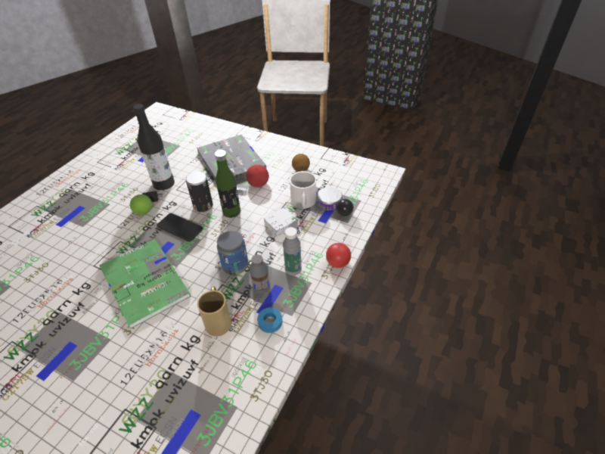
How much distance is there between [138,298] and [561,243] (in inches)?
84.82

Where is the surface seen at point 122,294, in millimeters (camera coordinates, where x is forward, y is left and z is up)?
(1123, 485, -183)

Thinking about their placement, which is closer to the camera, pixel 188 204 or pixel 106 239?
pixel 106 239

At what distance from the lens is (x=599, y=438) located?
1.555m

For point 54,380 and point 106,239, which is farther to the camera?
point 106,239

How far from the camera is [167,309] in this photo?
43.57 inches

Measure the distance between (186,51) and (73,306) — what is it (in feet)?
6.674

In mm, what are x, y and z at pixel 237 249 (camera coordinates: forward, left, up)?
(1114, 175, -60)

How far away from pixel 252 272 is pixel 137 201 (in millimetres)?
507

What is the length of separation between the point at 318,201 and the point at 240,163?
34.5 centimetres

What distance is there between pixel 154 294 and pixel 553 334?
1718mm

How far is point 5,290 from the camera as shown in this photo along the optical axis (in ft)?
3.811

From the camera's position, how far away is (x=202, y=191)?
130.6 cm

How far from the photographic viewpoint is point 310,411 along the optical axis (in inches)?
64.94

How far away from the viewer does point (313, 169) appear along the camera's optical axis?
151.4 centimetres

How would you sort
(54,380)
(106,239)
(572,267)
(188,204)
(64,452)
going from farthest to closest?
(572,267) → (188,204) → (106,239) → (54,380) → (64,452)

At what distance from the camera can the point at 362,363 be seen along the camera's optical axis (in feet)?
5.855

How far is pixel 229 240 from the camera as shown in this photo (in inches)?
44.41

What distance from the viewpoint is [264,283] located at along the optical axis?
1.108 meters

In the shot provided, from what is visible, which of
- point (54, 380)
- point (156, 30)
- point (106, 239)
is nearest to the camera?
point (54, 380)

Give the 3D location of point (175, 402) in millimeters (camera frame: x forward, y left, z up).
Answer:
(933, 284, -393)

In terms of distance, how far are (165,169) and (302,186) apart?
1.530ft

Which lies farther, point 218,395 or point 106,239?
point 106,239
